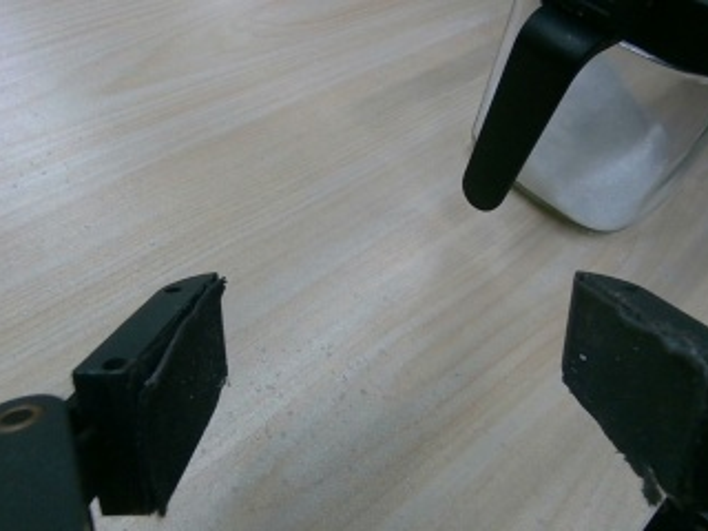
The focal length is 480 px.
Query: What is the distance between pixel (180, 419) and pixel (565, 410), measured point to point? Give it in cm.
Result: 10.7cm
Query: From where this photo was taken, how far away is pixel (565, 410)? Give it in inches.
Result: 5.3in
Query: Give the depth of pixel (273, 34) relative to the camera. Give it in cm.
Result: 23.8cm
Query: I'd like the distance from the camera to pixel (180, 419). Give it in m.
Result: 0.074m
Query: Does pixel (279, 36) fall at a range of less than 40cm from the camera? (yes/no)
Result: Yes
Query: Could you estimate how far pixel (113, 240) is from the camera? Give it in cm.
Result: 15.7cm
